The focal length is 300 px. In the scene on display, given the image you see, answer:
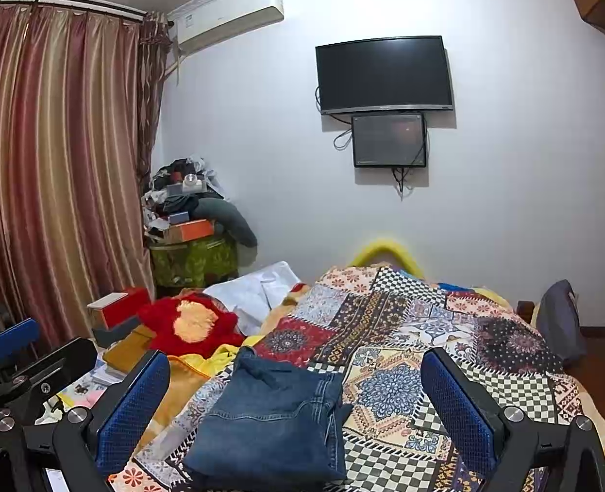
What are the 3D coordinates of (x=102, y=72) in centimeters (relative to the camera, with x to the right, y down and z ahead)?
(-139.5, -125.5, 148.5)

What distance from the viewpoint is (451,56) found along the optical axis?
1.283m

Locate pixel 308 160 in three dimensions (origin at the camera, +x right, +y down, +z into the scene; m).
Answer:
(0.039, -0.531, 1.787)

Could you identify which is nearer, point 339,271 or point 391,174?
point 339,271

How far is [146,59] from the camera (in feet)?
5.894

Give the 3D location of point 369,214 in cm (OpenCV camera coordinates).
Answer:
(39.6, -18.8, 172.2)

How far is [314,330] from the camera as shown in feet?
2.554

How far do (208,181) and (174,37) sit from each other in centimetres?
141.3

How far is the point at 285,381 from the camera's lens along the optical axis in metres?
0.477

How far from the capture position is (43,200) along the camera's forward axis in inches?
47.86

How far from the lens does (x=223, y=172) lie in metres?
2.049

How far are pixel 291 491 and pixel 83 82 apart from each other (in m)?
2.304

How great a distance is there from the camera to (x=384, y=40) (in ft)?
4.448

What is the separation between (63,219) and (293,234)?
1476mm

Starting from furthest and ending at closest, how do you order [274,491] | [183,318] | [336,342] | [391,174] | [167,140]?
[167,140]
[391,174]
[183,318]
[336,342]
[274,491]

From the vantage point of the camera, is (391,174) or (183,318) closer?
(183,318)

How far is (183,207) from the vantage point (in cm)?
173.1

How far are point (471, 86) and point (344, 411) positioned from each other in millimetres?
1692

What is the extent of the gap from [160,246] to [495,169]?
205.1cm

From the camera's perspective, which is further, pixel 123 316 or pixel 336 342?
pixel 123 316

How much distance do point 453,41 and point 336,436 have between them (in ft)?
6.198

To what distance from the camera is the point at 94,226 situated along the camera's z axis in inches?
60.69

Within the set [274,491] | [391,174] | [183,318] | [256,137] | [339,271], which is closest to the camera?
[274,491]
